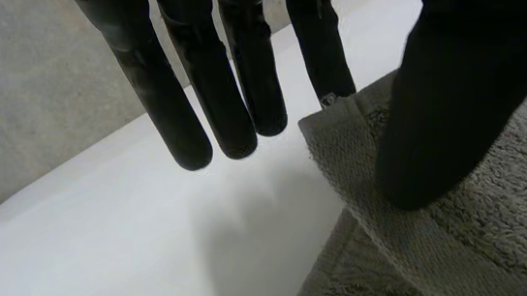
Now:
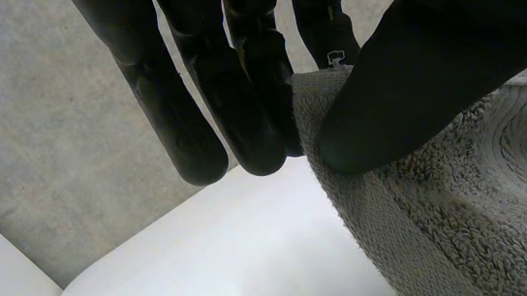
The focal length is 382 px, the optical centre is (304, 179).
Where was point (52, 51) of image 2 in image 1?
out of view
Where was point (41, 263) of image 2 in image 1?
out of view
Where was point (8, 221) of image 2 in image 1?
out of view
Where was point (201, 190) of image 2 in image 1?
hidden
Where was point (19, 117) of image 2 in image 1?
out of view
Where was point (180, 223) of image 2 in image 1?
[121, 140]
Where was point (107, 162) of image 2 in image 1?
[36, 70]
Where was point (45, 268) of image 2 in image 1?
out of view
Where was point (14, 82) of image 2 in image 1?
out of view
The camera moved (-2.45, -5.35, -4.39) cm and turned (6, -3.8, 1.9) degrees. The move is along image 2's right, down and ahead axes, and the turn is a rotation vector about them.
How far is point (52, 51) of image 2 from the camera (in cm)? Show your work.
Same point in image 1: out of view, so can't triangulate
Depth ≈ 52.0 cm
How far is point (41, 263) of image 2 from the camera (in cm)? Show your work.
Same point in image 1: out of view, so can't triangulate
Depth ≈ 58.8 cm
